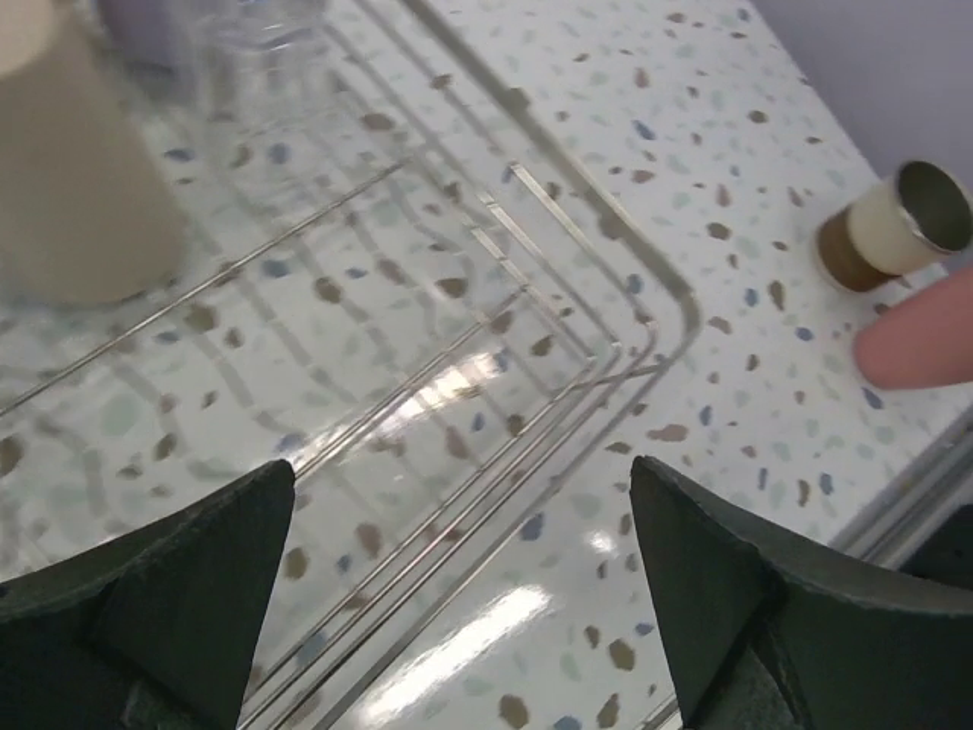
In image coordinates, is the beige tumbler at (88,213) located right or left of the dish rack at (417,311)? left
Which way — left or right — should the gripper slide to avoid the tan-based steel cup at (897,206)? left
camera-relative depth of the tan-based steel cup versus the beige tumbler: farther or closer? farther
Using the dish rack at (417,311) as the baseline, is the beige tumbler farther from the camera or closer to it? closer
